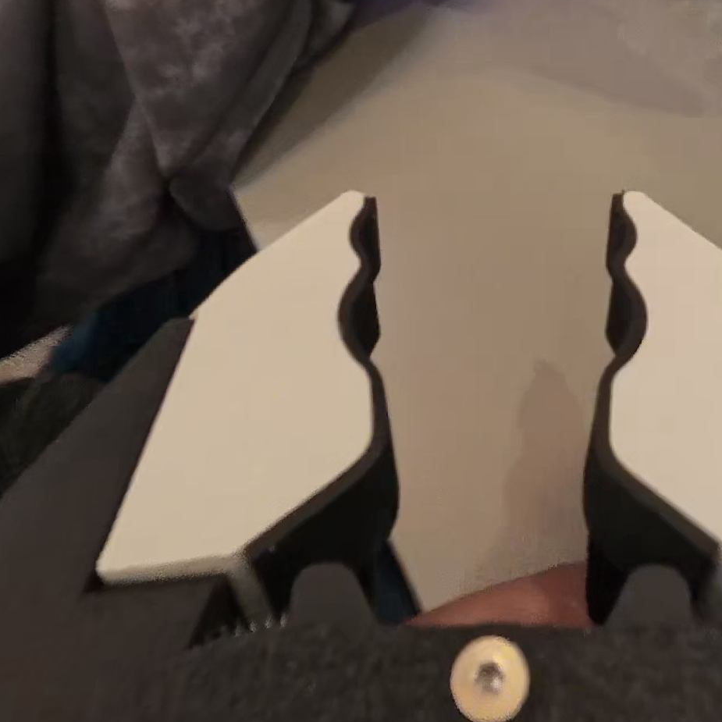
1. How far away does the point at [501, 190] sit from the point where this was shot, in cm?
Looks like 24 centimetres.
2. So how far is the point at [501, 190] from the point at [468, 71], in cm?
8 centimetres or so.
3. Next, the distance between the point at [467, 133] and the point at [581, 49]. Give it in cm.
Looks like 7 centimetres.
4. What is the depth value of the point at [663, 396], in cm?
It's 7 centimetres away.
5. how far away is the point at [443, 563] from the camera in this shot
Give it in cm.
19 centimetres from the camera.
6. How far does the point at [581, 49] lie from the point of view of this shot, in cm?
25 centimetres.
